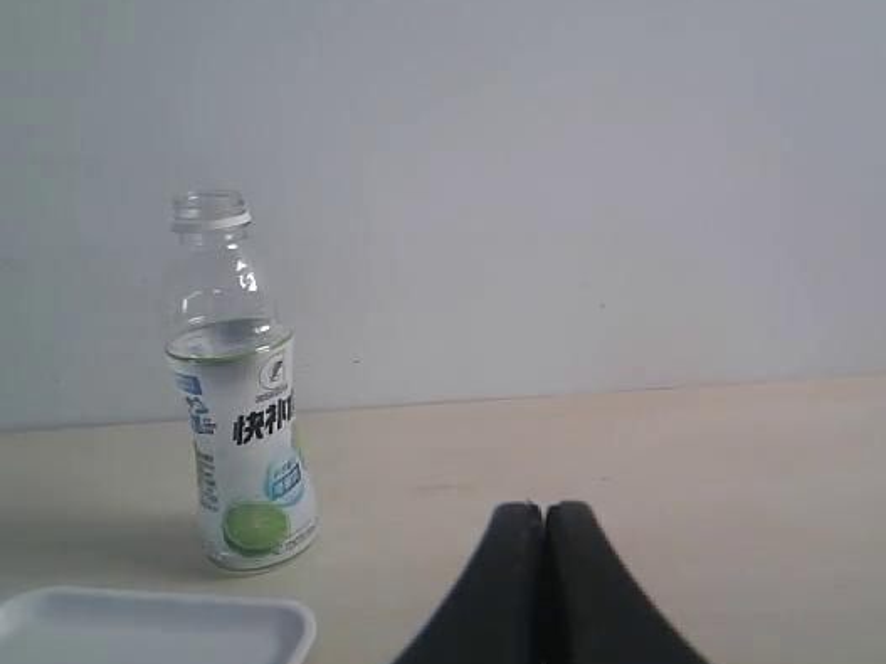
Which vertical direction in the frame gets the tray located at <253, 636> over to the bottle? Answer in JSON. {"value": "up"}
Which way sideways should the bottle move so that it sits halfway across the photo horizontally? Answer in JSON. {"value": "right"}
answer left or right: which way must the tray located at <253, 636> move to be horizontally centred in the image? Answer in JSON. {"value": "right"}
